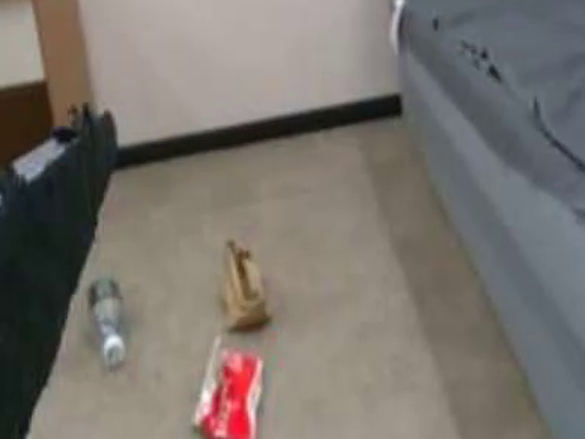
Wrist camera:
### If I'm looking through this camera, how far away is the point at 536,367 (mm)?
949 millimeters

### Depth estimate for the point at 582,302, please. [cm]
68.4 centimeters

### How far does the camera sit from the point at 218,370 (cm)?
116.7 centimeters

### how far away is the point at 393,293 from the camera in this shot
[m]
1.289 meters

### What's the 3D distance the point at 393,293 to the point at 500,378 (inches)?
11.0 inches

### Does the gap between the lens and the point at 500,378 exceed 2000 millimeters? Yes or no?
no

